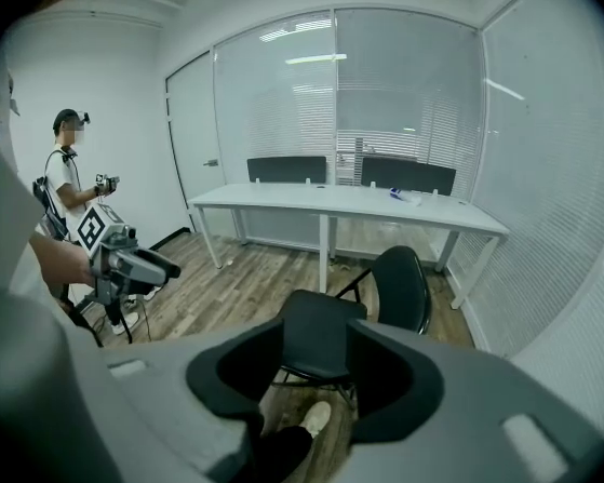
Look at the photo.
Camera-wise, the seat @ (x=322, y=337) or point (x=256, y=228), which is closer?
The seat @ (x=322, y=337)

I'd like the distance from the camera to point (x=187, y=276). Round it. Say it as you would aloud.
One hundred fifty-two centimetres

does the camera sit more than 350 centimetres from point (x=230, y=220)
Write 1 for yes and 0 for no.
0

